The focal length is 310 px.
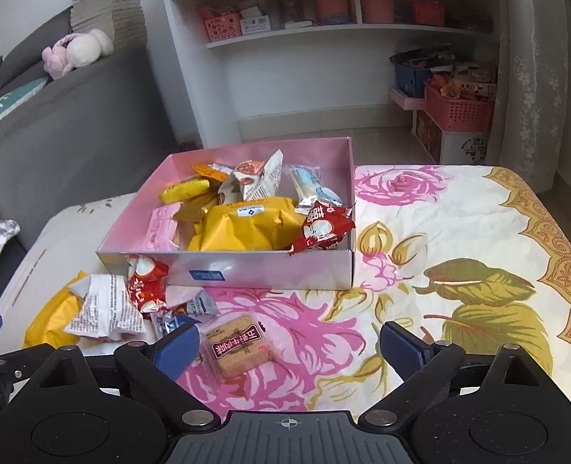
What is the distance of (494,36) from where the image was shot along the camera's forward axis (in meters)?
0.69

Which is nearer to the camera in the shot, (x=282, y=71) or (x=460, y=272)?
(x=460, y=272)

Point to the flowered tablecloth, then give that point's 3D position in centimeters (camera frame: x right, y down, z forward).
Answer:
[478, 213], at (20.9, -2.3, 29.3)

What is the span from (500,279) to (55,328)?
1.330 feet

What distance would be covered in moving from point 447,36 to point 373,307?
1.05m

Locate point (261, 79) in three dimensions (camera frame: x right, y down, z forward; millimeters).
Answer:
(-92, -576, 1078)

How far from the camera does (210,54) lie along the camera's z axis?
872 mm

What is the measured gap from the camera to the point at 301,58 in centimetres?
101.7

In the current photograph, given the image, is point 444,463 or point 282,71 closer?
point 444,463

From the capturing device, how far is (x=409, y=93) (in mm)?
934

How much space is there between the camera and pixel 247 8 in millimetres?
788

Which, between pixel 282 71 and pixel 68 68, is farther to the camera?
pixel 282 71

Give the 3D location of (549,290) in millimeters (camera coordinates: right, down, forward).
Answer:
(239, 49, 205)

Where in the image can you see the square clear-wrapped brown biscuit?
(237,344)

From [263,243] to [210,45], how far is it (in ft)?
2.74

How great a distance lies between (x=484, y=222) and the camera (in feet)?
0.92

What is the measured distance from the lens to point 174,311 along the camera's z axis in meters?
0.24

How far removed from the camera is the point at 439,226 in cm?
28.6
